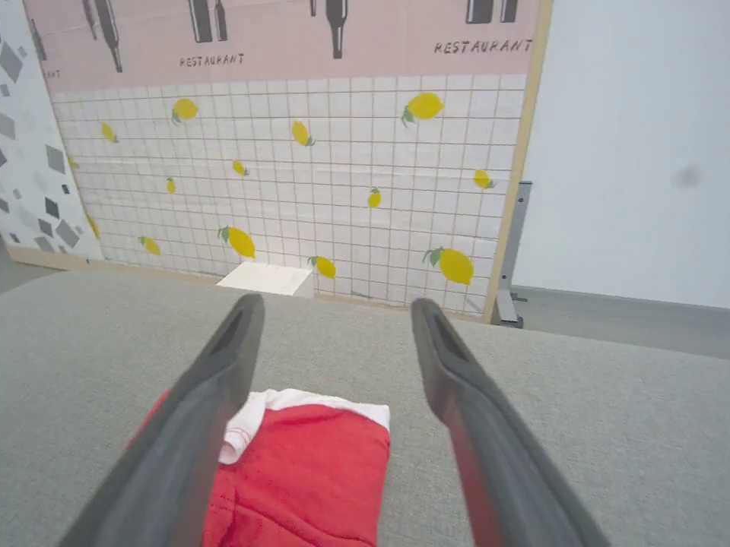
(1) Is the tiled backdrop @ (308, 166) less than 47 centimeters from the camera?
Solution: Nope.
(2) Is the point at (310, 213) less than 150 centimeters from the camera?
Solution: Yep.
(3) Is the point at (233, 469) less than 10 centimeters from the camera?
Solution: Nope.
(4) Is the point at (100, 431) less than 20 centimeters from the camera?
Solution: Nope.
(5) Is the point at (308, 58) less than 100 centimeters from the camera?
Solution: Yep.
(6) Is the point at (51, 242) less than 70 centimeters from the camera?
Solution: Nope.
